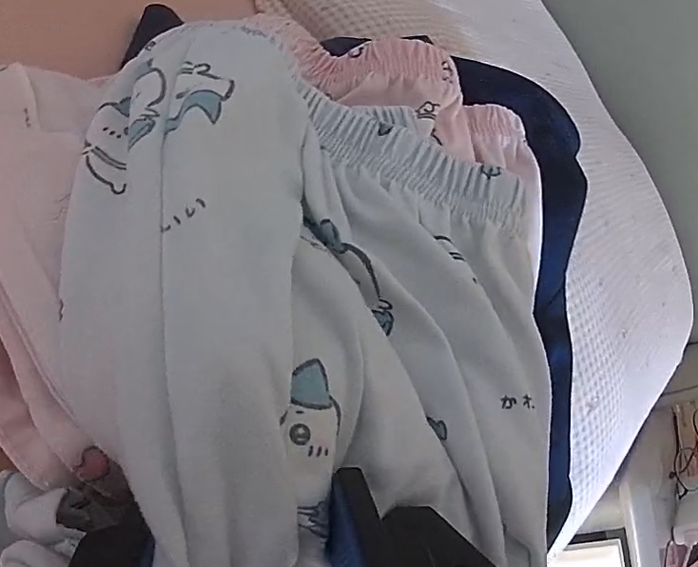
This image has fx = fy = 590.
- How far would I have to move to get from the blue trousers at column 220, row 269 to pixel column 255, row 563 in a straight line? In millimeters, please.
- roughly 51 mm
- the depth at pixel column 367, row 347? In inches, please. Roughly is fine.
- Approximately 5 in.
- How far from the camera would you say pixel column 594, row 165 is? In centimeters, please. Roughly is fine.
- I'd say 40 cm.
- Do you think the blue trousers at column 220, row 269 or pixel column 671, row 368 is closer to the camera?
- Going with the blue trousers at column 220, row 269.
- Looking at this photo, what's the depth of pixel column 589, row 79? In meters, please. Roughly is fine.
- Pixel column 589, row 79 sits about 0.53 m away.
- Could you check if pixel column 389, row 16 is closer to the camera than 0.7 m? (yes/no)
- Yes
